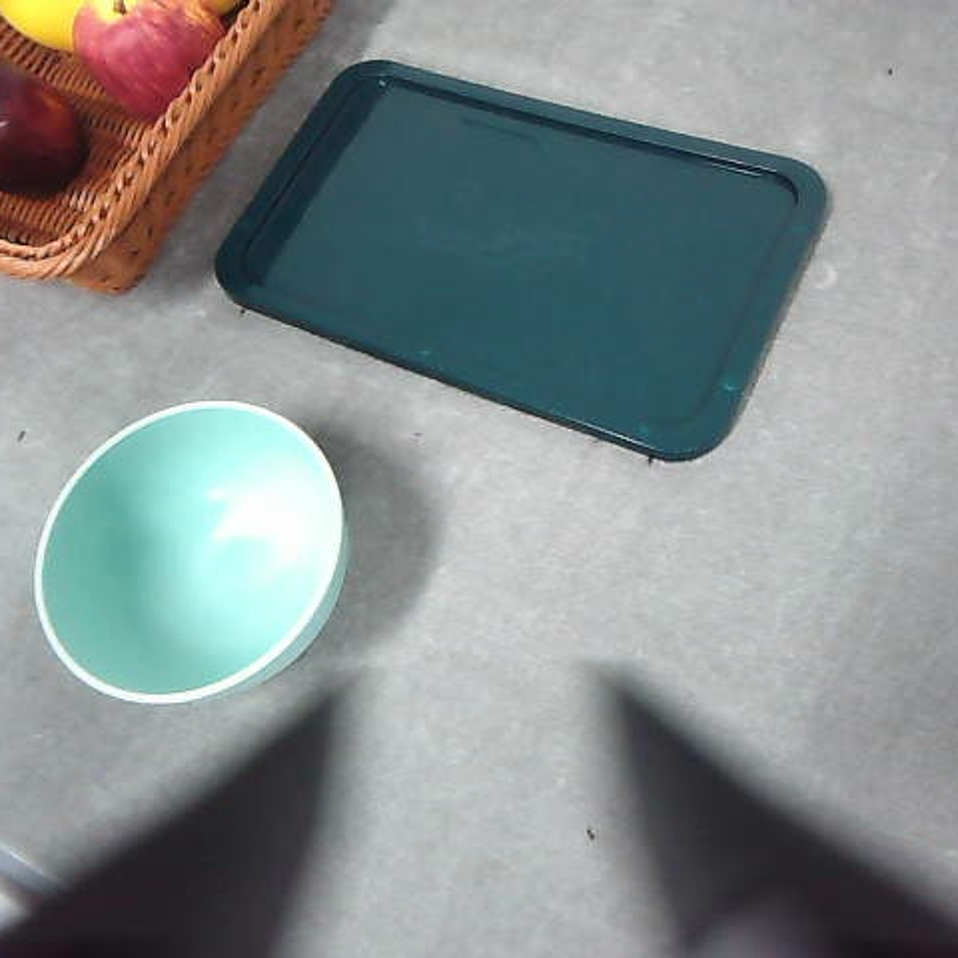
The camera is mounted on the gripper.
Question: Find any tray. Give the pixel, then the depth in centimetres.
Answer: column 519, row 250, 43.5cm

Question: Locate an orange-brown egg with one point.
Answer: Orange-brown egg not found.

